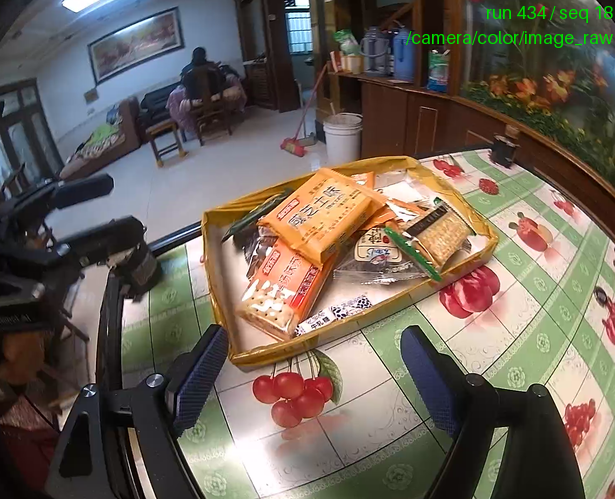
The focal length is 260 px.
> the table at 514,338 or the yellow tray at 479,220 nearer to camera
the table
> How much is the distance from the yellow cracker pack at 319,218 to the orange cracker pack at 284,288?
around 6.8 cm
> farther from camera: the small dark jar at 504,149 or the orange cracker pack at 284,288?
the small dark jar
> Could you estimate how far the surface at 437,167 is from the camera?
around 39.1 cm
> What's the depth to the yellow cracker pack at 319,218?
around 22.2 cm
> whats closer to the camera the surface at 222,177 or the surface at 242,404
the surface at 242,404
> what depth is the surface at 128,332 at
around 21.9 cm
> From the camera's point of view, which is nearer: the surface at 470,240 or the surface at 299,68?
the surface at 470,240
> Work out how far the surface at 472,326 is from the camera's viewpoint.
around 19.4 cm
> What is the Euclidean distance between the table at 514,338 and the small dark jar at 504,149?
around 43.0 cm
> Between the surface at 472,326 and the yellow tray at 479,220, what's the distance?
around 12.7 cm
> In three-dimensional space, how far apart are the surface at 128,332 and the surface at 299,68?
around 443.8 cm
